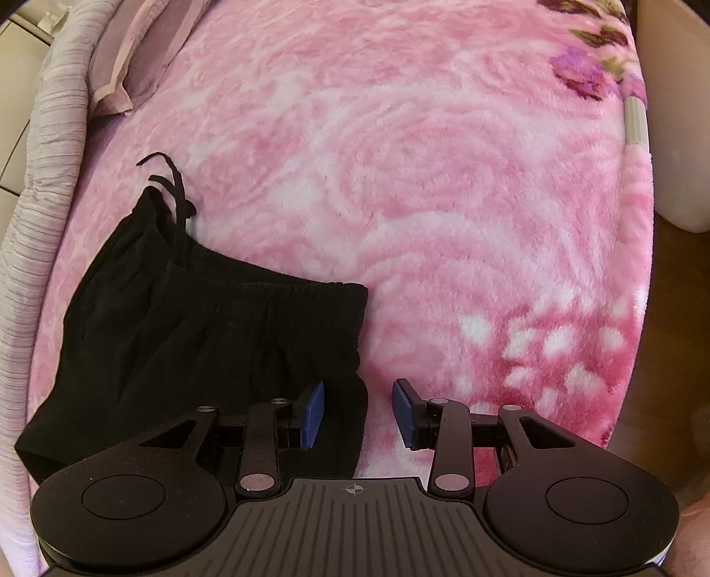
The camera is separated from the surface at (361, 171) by 20.3 centimetres.
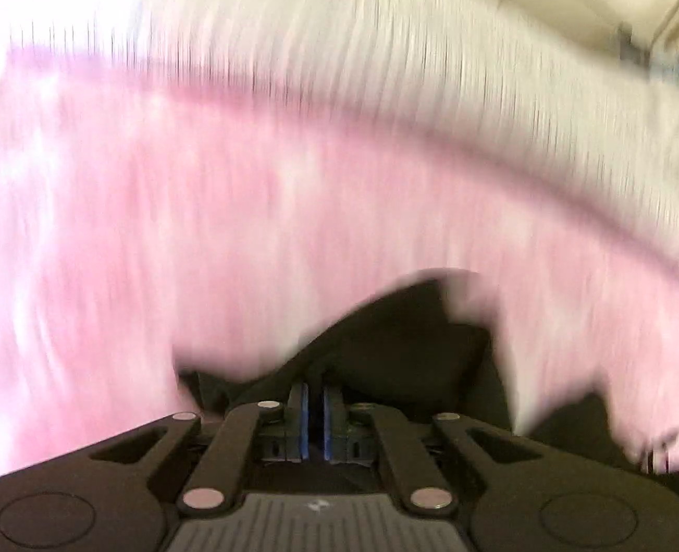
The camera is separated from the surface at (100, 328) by 25.1 centimetres.
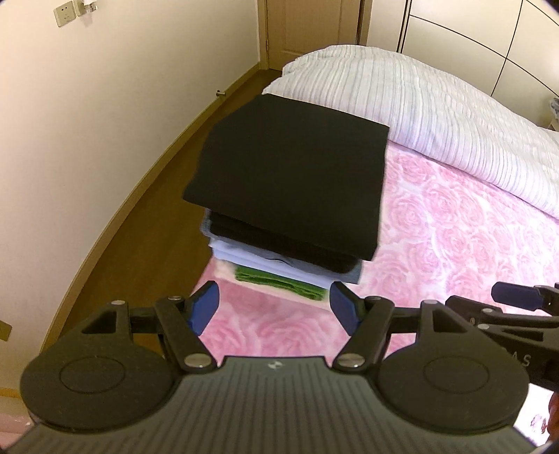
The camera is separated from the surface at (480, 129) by 59.4 centimetres.
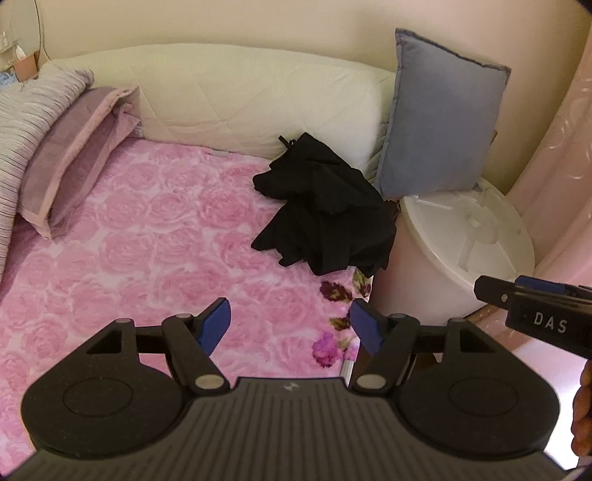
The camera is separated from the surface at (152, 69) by 58.9 centimetres.
